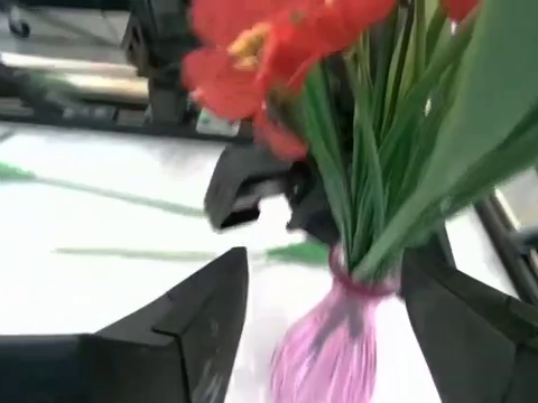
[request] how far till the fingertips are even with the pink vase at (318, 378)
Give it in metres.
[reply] 0.093 metres.
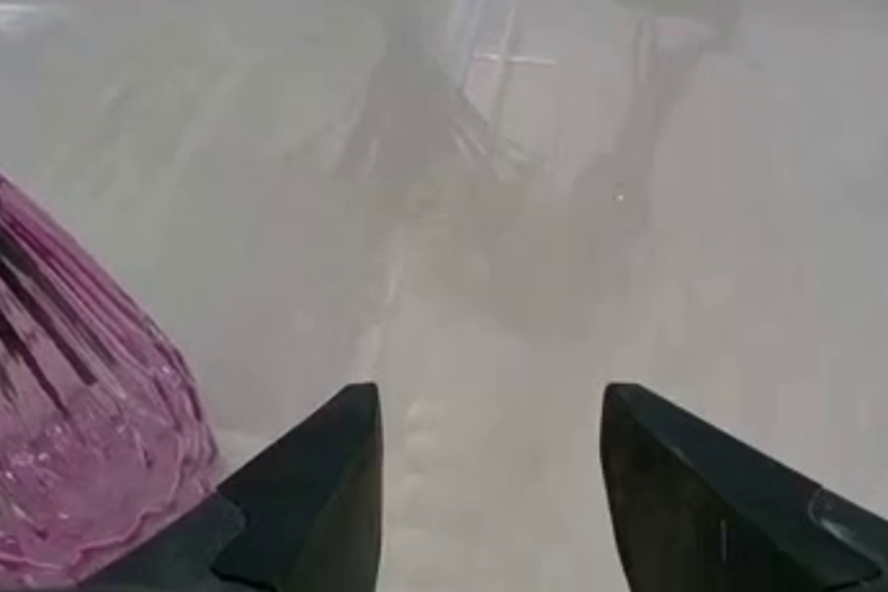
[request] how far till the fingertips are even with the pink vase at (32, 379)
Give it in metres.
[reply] 0.053 metres.
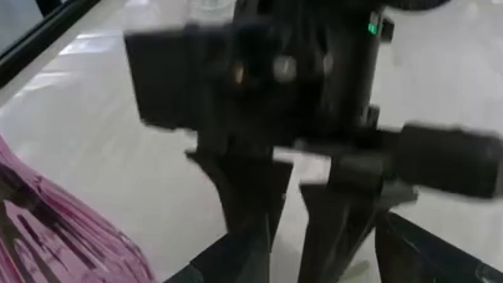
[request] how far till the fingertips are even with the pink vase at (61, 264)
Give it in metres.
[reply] 0.045 metres.
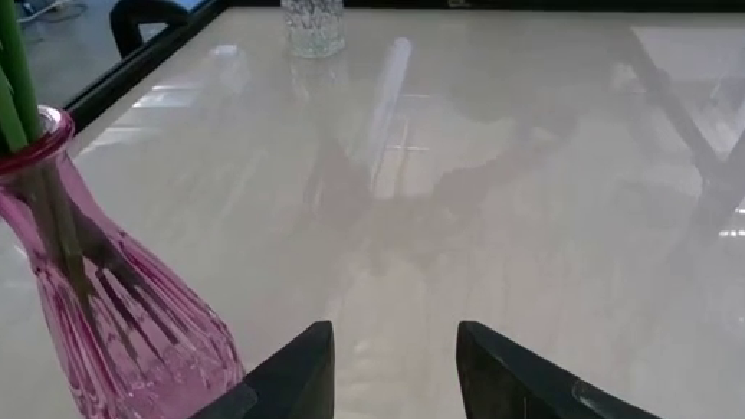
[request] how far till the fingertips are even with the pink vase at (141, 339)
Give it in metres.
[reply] 0.052 metres.
